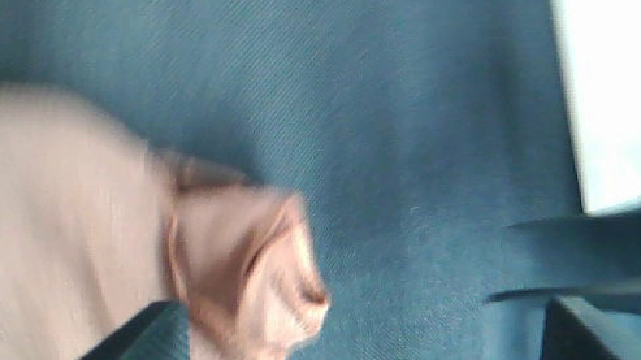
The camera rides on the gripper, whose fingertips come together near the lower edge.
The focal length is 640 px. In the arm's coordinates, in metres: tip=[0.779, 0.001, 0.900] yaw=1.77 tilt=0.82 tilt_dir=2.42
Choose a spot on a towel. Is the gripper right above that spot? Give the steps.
Towel: at (82, 244)
Going straight down, the gripper lands at: (76, 288)
Error right in the picture ≈ 0.001 m
Error up in the picture ≈ 0.016 m
Picture right, in the arm's axes = (cos(yaw), sin(yaw)) = (cos(1.77), sin(1.77)) = (-0.198, 0.980)
Picture up, in the arm's axes = (-sin(yaw), cos(yaw)) = (-0.980, -0.198)
Move = error right × picture right + error up × picture up = 0.001 × (-0.198, 0.980) + 0.016 × (-0.980, -0.198) = (-0.016, -0.002) m
Goal = tip + move = (0.779, 0.001) + (-0.016, -0.002) = (0.763, -0.001) m
Distance to move = √((-0.016)² + (-0.002)²) = 0.016 m
Lined up (within 0.02 m)? 0.016 < 0.02, so yes
